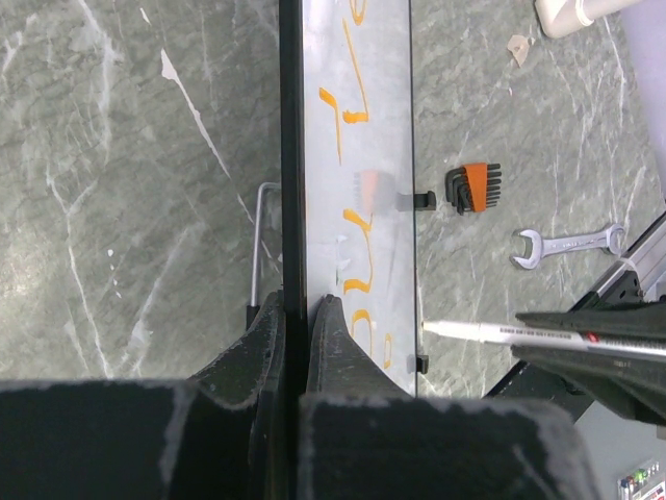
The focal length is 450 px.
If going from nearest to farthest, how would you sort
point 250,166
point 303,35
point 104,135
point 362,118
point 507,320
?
point 303,35 → point 362,118 → point 104,135 → point 250,166 → point 507,320

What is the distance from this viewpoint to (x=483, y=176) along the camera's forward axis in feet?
1.551

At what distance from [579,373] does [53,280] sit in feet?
1.010

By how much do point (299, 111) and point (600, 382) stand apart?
0.191 m

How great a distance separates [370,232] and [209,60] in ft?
0.735

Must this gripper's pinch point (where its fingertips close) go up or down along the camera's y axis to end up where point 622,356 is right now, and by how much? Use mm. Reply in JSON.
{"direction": "down", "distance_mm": 27}

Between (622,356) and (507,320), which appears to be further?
(507,320)

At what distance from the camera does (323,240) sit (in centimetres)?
14.0

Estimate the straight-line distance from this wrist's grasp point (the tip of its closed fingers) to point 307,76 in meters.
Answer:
0.071

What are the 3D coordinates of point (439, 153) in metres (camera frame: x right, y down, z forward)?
(0.107, -0.096, 0.451)

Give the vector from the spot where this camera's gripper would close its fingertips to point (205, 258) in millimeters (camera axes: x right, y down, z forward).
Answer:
(-88, -12, 188)

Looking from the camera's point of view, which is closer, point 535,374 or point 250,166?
point 250,166

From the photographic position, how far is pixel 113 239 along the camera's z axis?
1.001 ft

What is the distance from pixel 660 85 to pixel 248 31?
2.065 feet

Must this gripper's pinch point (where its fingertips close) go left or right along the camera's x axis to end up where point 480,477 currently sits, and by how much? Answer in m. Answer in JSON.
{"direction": "right", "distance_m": 0.019}

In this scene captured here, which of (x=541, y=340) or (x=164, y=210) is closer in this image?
(x=541, y=340)

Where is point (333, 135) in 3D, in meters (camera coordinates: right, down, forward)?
(0.000, -0.039, 0.152)

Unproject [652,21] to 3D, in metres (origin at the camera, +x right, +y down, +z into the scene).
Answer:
(0.446, -0.319, 0.627)

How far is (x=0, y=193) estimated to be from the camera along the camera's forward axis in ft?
0.892

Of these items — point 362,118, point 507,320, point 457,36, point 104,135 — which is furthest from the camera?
point 507,320

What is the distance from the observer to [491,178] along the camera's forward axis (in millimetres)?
481

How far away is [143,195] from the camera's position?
0.314 m

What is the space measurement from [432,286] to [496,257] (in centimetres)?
9.8

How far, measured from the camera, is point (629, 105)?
62.8 cm

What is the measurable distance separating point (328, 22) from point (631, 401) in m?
0.218

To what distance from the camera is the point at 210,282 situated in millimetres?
339

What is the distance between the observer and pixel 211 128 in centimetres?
33.7
